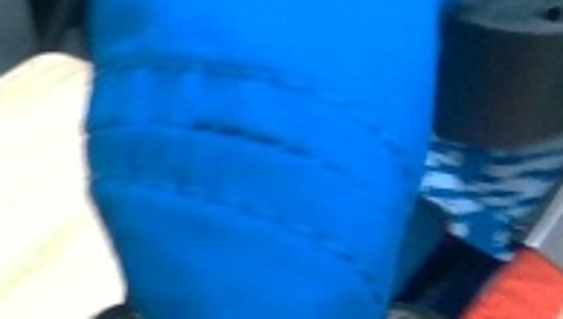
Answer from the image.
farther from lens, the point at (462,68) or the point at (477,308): point at (477,308)
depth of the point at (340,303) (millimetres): 62
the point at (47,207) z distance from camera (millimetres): 436
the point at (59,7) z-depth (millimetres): 1418
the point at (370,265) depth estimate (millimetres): 64
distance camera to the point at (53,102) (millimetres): 535
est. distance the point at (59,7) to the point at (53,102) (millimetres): 984
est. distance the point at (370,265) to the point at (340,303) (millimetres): 5
